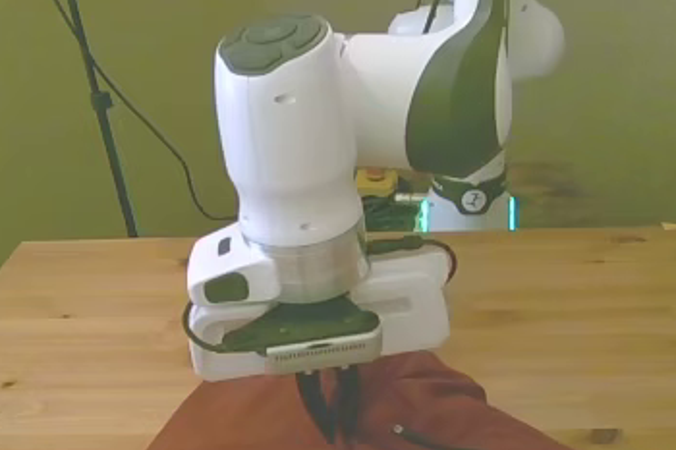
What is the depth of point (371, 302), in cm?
56.5
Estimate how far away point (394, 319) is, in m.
0.57
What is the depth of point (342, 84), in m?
0.47
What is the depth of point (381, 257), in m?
0.56
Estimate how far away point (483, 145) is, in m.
0.51
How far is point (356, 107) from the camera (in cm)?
51.7
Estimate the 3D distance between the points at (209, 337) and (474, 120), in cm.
24.8
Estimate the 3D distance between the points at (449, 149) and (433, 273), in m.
0.10
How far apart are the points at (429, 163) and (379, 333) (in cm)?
13.8
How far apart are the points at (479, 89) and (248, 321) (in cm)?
23.5
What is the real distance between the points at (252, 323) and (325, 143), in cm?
16.3
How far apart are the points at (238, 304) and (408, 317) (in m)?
0.13
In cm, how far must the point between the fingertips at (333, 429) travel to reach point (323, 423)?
2.4
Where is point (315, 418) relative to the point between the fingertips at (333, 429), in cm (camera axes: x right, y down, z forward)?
-1.4, -1.5, -2.6
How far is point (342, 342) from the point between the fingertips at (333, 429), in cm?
11.3
